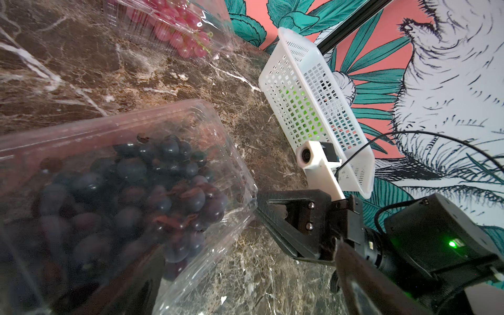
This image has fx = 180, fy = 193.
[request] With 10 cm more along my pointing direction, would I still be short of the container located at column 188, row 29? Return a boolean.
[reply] true
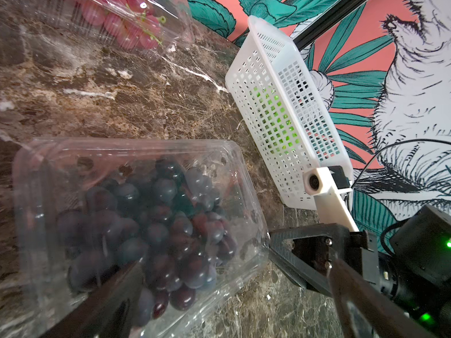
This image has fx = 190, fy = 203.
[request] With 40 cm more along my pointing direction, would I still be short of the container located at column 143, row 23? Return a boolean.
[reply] false
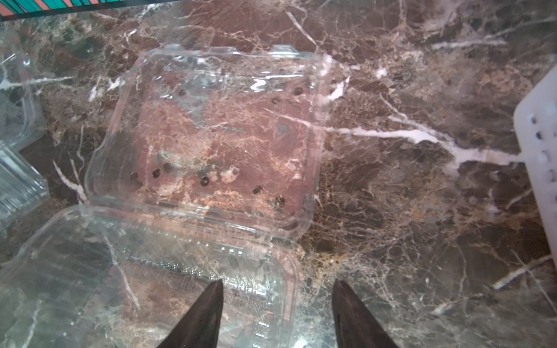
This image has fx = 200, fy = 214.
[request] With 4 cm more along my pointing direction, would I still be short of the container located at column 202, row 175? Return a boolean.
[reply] true
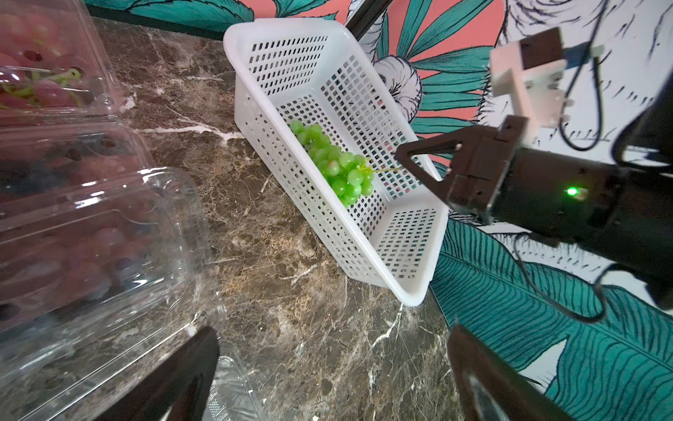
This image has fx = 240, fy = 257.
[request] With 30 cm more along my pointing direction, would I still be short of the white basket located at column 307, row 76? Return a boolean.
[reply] true
